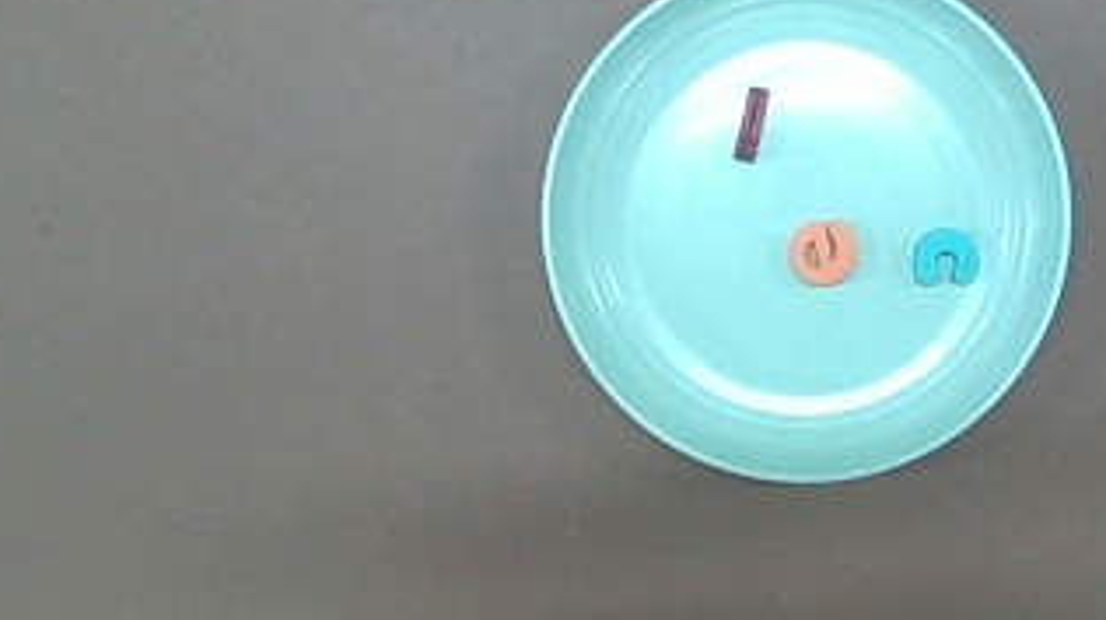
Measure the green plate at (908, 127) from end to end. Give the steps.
Physical span ≈ 19.5 cm
Endpoints: (621, 404), (992, 33)
Span in pixels = √((992 − 621)² + (404 − 33)²) = 525 px
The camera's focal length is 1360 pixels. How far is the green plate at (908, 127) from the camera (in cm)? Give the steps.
Depth = focal length × physical span / span in pixels = 1360 × 19.5 / 525 = 50.5 cm
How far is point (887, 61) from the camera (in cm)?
51.8
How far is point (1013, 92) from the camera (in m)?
0.50
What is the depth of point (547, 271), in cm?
50.8
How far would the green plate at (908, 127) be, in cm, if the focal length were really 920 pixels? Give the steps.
Depth = focal length × physical span / span in pixels = 920 × 19.5 / 525 = 34.2 cm
